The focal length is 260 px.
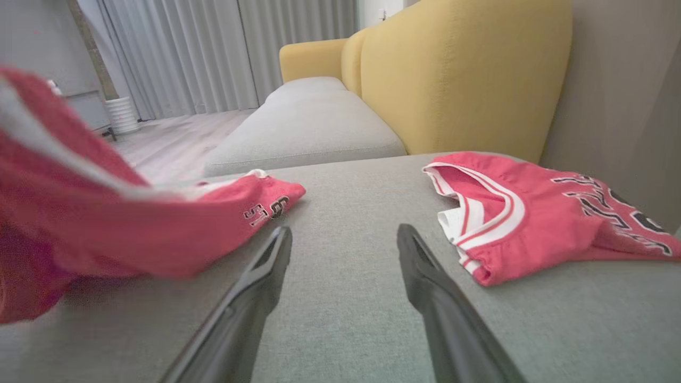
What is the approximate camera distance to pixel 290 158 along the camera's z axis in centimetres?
67.1

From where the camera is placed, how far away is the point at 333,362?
0.18m

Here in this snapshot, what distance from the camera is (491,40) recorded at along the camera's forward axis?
51.0cm

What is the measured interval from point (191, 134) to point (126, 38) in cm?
187.8

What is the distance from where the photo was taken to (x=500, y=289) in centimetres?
21.2

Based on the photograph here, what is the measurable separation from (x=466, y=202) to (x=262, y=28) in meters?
3.90

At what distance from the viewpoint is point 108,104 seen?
2.65m

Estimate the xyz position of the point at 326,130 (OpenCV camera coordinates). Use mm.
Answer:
(-42, -239, 752)

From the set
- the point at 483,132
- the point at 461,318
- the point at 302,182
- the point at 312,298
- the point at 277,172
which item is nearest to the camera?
the point at 461,318

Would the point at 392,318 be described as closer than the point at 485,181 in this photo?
Yes

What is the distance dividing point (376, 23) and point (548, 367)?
9.130 feet

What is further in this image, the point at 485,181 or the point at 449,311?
the point at 485,181

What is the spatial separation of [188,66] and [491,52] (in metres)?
3.93

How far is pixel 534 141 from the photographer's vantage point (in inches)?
24.84

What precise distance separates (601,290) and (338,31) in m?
3.95

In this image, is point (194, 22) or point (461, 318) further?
point (194, 22)

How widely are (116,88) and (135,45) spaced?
1.945 ft

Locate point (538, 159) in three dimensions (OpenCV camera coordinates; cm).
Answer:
(50.8, -13.9, 66.2)

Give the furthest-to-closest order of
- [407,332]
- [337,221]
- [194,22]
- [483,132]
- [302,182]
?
[194,22], [483,132], [302,182], [337,221], [407,332]

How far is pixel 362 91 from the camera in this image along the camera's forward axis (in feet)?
5.01

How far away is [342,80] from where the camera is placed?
2593 millimetres

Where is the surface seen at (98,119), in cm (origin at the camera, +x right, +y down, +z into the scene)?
(-237.2, -91.2, 246.8)

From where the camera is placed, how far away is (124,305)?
0.22 meters
